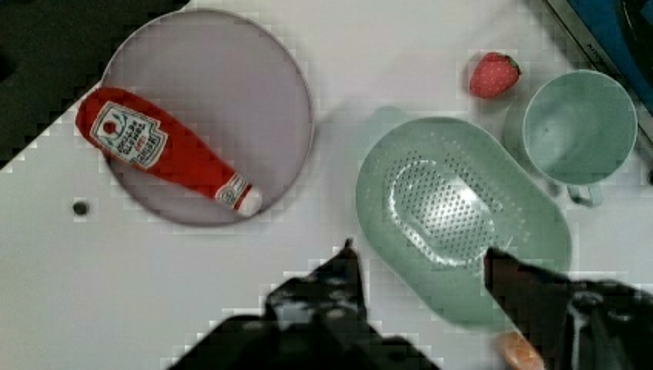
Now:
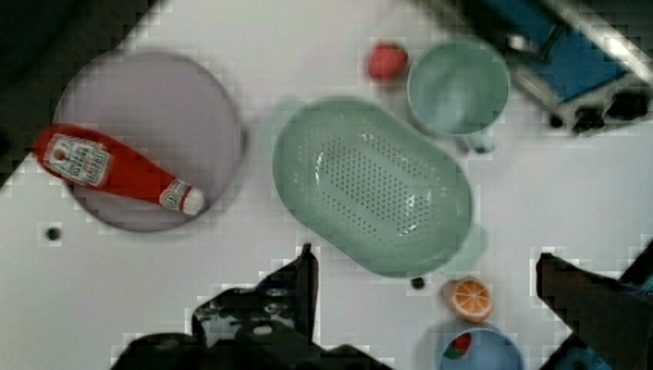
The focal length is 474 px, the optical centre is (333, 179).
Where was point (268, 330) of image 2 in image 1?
on the gripper
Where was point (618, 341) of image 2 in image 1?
on the gripper
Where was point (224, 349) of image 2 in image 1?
on the gripper
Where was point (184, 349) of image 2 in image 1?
on the gripper
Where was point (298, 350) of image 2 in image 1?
on the gripper
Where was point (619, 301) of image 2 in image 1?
on the gripper
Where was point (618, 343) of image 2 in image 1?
on the gripper
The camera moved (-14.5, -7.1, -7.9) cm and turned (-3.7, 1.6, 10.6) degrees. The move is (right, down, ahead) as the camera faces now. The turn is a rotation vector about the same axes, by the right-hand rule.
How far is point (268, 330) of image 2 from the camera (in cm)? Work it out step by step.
Match in image 1: it moves with the camera, so can't triangulate
Depth ≈ 10.2 cm
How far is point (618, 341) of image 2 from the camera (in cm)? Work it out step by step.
Match in image 1: it moves with the camera, so can't triangulate
Depth ≈ 12.6 cm
